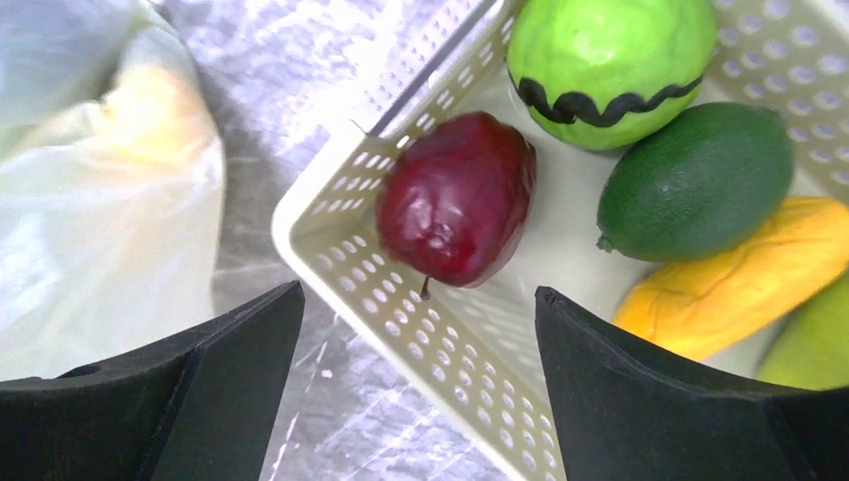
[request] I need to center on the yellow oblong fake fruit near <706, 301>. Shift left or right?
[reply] Pretty sure it's right.
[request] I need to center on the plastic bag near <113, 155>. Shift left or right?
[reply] Pretty sure it's left.
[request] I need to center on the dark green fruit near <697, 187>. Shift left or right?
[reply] Pretty sure it's right.
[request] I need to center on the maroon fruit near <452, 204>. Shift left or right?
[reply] Pretty sure it's right.
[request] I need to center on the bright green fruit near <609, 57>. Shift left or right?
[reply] Pretty sure it's right.
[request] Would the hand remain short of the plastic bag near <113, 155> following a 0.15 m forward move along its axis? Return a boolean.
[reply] false
